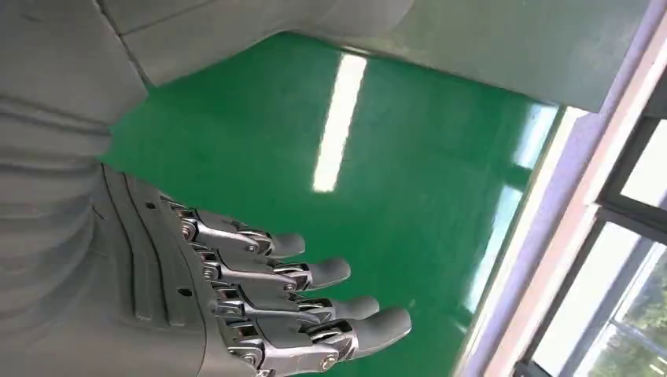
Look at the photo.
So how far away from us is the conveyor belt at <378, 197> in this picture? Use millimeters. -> 443
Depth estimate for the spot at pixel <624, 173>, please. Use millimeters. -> 2152
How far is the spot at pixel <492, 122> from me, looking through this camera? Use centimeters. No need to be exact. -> 49
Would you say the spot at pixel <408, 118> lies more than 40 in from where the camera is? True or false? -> False
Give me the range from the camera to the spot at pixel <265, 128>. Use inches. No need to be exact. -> 13
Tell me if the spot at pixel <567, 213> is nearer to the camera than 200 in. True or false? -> True
